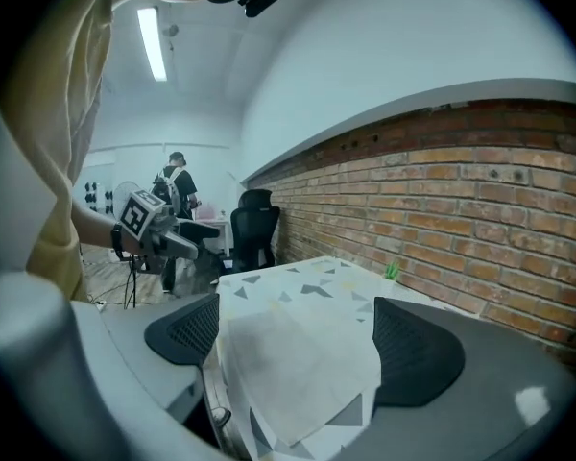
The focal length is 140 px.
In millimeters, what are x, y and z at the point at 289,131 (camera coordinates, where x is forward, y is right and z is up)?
(893, 4, 700)

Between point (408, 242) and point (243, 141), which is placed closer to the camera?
point (408, 242)

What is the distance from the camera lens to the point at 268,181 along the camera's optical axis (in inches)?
66.69

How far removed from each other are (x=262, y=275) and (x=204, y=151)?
270.2 centimetres

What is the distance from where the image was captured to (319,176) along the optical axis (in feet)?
2.894

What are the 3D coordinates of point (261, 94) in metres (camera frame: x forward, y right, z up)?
(1.403, -0.359, 1.717)

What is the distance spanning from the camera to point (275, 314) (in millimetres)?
371

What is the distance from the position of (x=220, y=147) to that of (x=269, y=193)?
203.4 centimetres

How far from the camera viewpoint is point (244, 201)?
1081mm

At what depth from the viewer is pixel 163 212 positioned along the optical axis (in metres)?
0.244

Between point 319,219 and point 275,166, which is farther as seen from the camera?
point 275,166

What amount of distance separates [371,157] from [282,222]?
3.210 ft

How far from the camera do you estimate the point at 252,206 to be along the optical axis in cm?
109.9

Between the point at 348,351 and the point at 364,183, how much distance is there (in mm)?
641

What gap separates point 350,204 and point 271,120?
114.3 centimetres

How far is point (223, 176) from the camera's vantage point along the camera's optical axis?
249.7 centimetres

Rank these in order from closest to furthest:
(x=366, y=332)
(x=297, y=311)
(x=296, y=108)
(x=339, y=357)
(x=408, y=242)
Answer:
1. (x=339, y=357)
2. (x=366, y=332)
3. (x=297, y=311)
4. (x=408, y=242)
5. (x=296, y=108)

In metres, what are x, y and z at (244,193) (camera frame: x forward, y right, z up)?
(1.073, -0.339, 0.284)

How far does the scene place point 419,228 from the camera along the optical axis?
404 millimetres

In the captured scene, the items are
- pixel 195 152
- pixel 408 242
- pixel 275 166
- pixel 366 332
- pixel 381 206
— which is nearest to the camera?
pixel 366 332

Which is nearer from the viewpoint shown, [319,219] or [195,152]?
[319,219]

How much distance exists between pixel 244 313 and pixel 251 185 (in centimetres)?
238.9

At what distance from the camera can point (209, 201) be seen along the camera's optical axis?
244.5 cm
